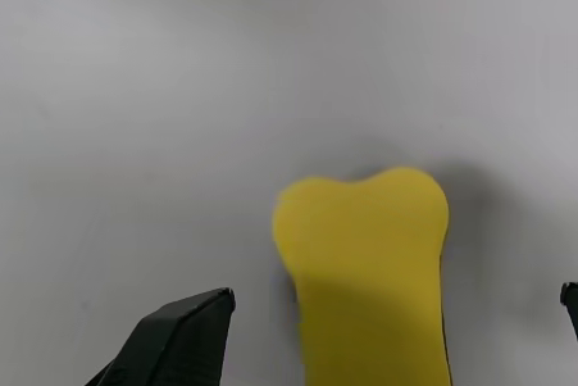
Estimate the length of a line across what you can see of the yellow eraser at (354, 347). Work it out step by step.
Real size ≈ 3.0 cm
Opposite edges: (303, 352), (444, 339)
Size in the image = √((444 − 303)² + (352 − 339)²) = 142 px
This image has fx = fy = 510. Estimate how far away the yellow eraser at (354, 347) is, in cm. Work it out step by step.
Distance from the camera = focal length × real size ÷ size in the image = 510 × 3.0 ÷ 142 = 10.8 cm
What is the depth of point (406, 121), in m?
0.123
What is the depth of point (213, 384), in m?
0.091
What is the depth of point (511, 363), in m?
0.116
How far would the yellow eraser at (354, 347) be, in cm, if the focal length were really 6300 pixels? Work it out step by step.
Distance from the camera = focal length × real size ÷ size in the image = 6300 × 3.0 ÷ 142 = 133.1 cm
